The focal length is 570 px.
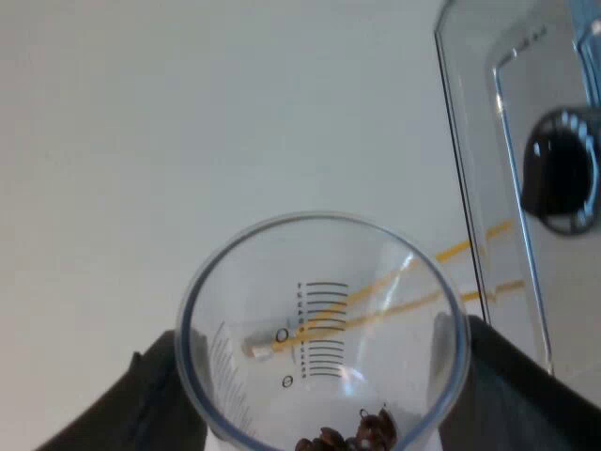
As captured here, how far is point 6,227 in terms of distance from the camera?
1.238 feet

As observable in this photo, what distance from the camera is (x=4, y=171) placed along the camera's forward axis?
37.9 centimetres

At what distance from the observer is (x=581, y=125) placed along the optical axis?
5.85 inches

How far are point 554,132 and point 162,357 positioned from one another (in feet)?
0.382

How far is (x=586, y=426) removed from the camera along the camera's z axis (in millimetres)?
76

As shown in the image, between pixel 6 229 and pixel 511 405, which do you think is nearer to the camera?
pixel 511 405

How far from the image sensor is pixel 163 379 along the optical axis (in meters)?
0.093

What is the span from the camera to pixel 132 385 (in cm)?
9.1

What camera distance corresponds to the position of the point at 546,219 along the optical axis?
0.164 m

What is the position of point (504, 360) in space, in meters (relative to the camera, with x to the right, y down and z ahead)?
(0.032, 0.020, 0.095)

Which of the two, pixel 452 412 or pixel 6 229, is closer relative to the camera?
pixel 452 412

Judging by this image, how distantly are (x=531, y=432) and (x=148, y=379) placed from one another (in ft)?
0.190

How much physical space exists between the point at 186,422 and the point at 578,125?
121 mm

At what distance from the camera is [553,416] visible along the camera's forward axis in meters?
0.079

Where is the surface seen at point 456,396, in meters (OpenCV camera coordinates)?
(0.027, 0.028, 0.104)
